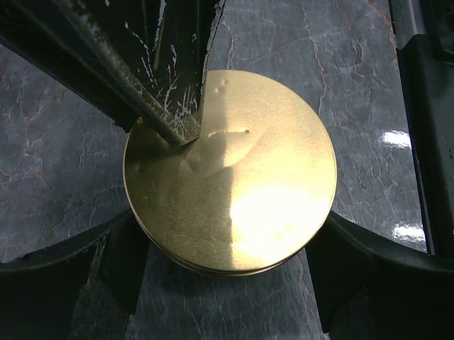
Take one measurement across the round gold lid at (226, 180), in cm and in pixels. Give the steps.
True span ≈ 8.0 cm
Opposite edges: (149, 235), (317, 116)
Apparent span = √((317 - 149)² + (235 - 116)²) = 206 px
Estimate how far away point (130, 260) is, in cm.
11.1
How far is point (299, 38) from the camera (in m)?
0.220
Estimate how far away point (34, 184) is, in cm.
15.6
